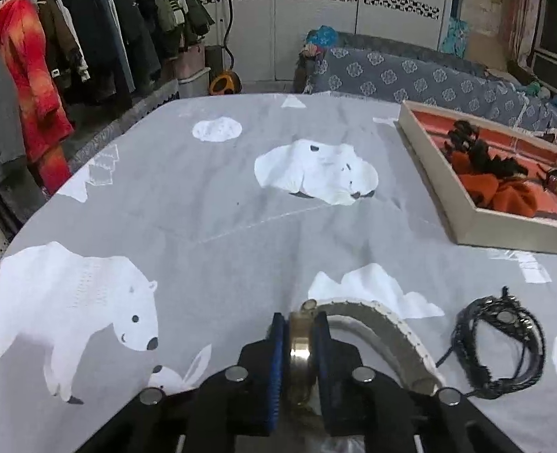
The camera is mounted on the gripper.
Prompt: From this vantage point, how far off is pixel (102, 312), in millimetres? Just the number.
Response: 144

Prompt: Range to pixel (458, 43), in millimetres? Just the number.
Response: 2355

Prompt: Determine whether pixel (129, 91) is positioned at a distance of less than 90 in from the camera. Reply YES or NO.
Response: YES

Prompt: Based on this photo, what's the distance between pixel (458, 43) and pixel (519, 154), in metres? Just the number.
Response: 3.425

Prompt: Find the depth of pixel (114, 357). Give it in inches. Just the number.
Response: 4.9

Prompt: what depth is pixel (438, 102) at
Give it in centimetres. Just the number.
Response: 124.1

